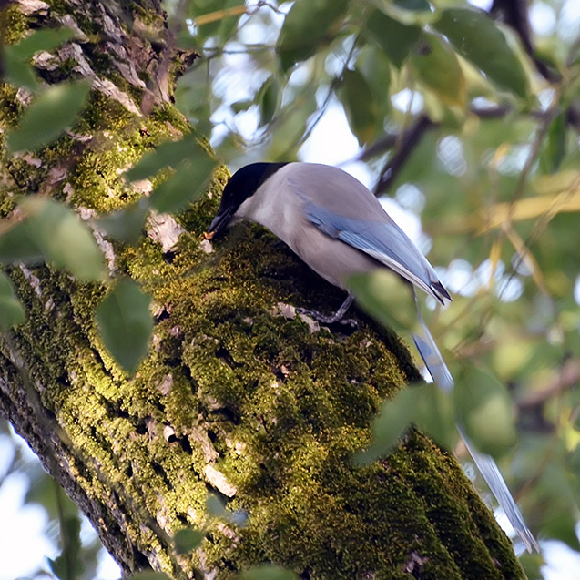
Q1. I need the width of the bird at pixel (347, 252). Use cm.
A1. About 6.4 centimetres across.

